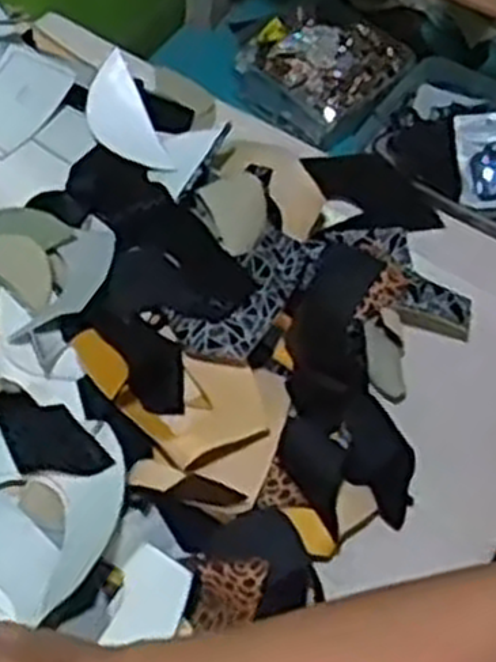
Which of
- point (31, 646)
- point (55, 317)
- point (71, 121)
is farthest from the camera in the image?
point (71, 121)

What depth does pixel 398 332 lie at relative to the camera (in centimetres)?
82.3

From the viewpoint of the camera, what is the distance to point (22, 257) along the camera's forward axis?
77.7 centimetres

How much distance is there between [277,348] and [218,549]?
0.581 feet

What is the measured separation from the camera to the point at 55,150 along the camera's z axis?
0.78m

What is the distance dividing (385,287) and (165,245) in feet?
0.61

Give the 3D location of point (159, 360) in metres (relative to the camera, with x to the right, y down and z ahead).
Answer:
(-0.066, 0.021, 0.750)

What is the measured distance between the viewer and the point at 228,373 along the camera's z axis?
74.7cm

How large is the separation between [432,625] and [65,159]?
1.534 feet

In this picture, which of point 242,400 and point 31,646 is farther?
point 242,400

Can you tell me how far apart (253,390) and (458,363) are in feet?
0.60

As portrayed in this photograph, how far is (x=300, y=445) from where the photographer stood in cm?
70.7

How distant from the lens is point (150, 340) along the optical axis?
0.75 metres

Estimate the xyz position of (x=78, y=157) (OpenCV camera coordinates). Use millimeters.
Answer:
(-135, -139, 786)

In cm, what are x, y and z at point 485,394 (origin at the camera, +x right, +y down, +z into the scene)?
(18.4, 4.8, 81.6)

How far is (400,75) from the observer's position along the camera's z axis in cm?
109.5

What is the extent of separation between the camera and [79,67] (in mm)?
947

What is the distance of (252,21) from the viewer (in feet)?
4.04

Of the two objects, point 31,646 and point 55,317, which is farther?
point 55,317

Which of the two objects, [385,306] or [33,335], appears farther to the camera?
[385,306]

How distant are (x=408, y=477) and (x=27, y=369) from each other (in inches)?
11.12

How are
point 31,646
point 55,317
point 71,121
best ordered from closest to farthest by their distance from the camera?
1. point 31,646
2. point 55,317
3. point 71,121

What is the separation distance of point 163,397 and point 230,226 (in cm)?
14.2
